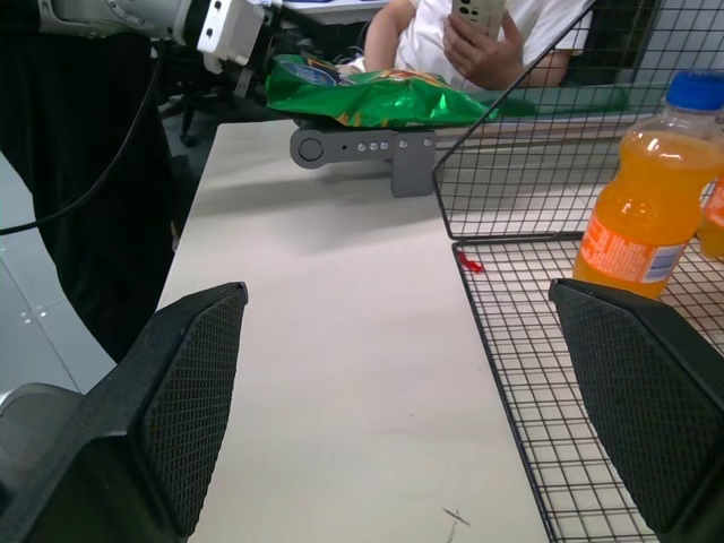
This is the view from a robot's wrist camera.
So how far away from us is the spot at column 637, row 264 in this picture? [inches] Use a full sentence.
In camera coordinates, the spot at column 637, row 264 has a depth of 11.4 inches.

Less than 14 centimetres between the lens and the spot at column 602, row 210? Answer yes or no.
No

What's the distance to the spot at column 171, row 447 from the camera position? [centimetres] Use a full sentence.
The spot at column 171, row 447 has a depth from the camera of 6.3 centimetres.

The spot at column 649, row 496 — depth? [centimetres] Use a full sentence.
The distance from the camera to the spot at column 649, row 496 is 7.0 centimetres.

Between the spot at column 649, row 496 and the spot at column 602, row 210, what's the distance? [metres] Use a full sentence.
The estimated distance from the spot at column 602, row 210 to the spot at column 649, row 496 is 0.264 metres.

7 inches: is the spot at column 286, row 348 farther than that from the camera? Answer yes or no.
Yes

